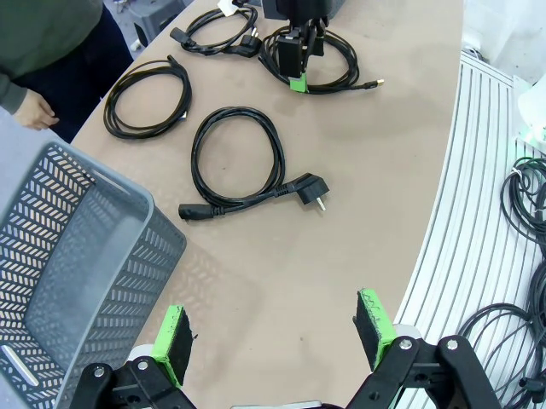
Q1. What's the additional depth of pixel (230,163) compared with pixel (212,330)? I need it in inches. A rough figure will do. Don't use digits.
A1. three inches

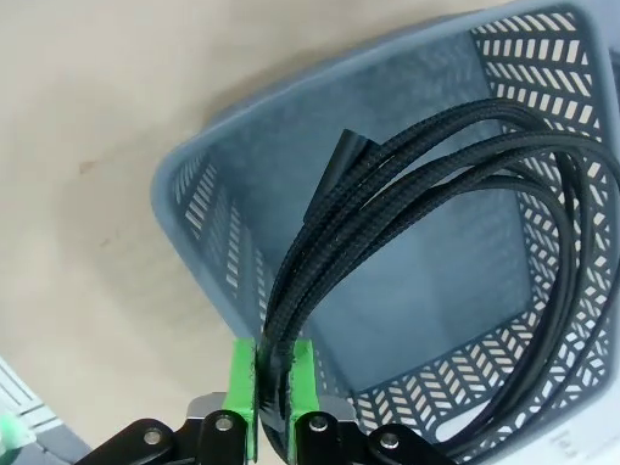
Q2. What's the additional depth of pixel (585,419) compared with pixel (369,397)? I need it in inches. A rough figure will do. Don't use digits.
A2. twenty-nine inches

